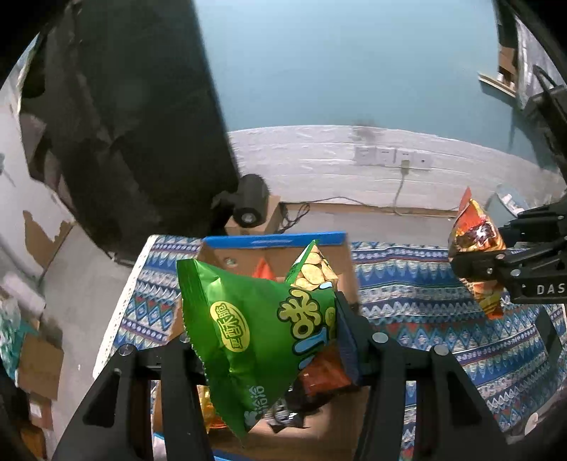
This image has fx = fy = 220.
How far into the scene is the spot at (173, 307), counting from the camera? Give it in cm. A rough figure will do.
38 centimetres
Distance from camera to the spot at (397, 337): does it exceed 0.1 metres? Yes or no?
yes
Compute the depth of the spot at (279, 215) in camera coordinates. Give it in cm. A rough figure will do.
101 centimetres
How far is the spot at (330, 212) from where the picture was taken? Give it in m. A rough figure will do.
1.04 metres
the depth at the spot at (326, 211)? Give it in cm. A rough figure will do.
105 centimetres
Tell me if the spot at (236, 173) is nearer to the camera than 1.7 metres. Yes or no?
yes
